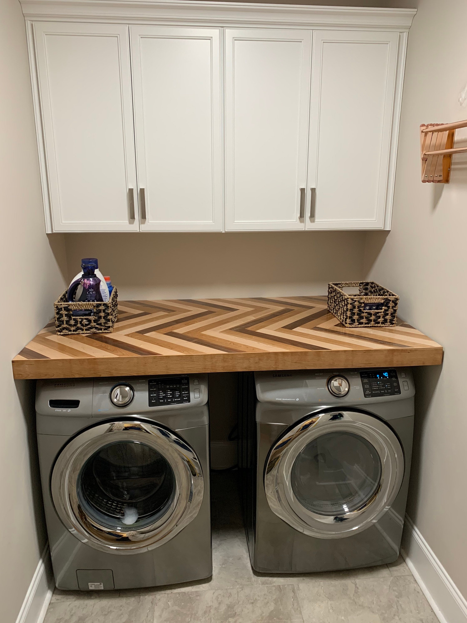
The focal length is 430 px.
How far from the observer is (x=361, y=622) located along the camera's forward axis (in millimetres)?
1694

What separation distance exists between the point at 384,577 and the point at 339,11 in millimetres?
2433

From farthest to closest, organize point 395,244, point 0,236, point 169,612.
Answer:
point 395,244
point 169,612
point 0,236

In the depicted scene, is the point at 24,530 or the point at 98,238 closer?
the point at 24,530

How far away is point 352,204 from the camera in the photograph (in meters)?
2.06

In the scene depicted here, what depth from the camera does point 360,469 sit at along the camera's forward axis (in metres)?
1.82

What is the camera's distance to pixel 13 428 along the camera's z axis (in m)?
1.55

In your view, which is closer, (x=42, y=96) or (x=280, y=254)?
(x=42, y=96)

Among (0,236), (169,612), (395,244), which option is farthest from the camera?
(395,244)

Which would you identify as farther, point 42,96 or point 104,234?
point 104,234

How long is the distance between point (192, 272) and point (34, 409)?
1.05m

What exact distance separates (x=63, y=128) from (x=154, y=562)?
187 centimetres

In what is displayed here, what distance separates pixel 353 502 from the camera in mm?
1838

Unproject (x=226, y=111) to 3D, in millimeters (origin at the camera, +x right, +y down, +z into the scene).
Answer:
(-29, -878, 1896)

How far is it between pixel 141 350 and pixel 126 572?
0.95 meters

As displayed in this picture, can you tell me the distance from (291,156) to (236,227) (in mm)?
406

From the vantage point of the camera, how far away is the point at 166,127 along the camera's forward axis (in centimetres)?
189

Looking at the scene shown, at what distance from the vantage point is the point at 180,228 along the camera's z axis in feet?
6.59

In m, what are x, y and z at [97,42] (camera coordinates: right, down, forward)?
(-0.56, -1.10, 1.78)

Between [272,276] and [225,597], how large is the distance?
1539 mm

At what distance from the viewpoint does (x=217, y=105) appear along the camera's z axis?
6.19 ft

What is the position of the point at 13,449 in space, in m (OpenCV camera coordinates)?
(-0.79, 0.49, 1.54)

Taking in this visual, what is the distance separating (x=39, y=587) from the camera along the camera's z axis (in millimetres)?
1727
